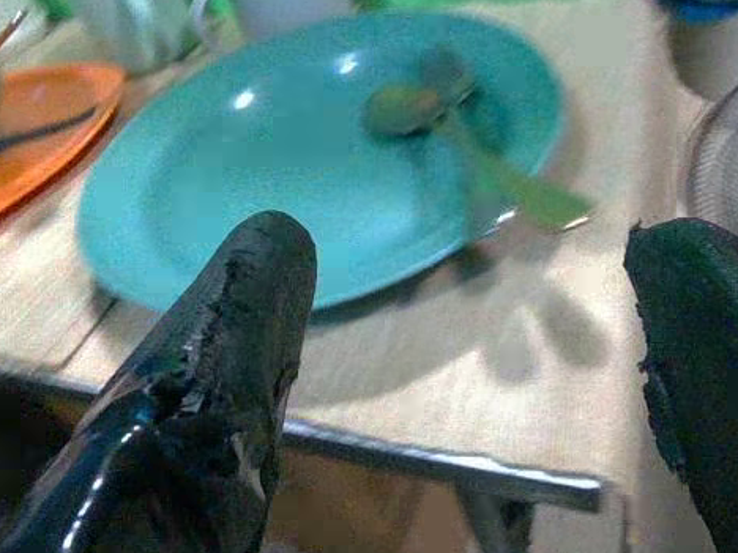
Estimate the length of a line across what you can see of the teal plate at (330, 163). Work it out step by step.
True size ≈ 21.2 cm
Edges: (81, 243), (562, 90)
Size in the image = √((562 − 81)² + (243 − 90)²) = 505 px
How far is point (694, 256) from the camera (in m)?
0.08
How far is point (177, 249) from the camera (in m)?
0.28
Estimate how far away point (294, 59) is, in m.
0.39
